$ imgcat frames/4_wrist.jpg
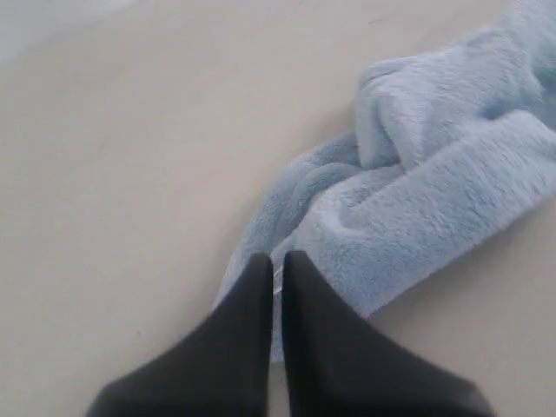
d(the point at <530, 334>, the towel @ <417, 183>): 11.7 cm
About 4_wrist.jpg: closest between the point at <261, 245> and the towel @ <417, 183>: The towel @ <417, 183>
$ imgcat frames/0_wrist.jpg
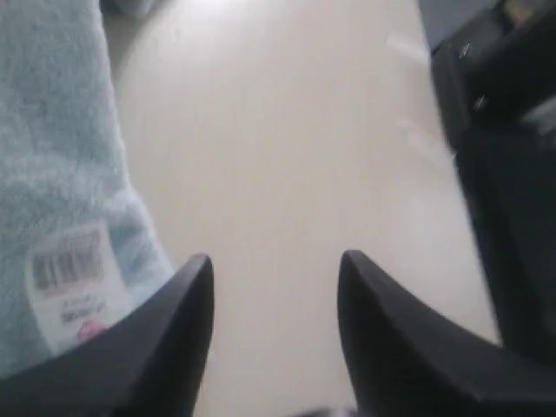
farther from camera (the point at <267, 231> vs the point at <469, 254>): The point at <469, 254>
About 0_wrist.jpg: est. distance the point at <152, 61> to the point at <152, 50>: 0.9 cm
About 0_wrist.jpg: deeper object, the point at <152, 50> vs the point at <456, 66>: The point at <456, 66>
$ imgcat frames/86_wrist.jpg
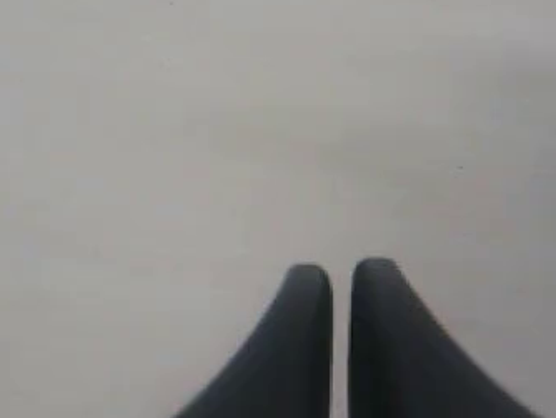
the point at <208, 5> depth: 55.6 cm
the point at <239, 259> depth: 37.2 cm
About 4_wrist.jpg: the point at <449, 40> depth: 40.1 cm
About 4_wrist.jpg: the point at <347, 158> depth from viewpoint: 32.1 cm
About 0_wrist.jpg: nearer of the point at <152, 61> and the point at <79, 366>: The point at <79, 366>
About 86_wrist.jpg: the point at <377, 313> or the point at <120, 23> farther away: The point at <120, 23>
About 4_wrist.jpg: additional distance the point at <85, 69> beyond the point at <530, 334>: 16.8 cm
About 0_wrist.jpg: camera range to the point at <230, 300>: 19.7 cm
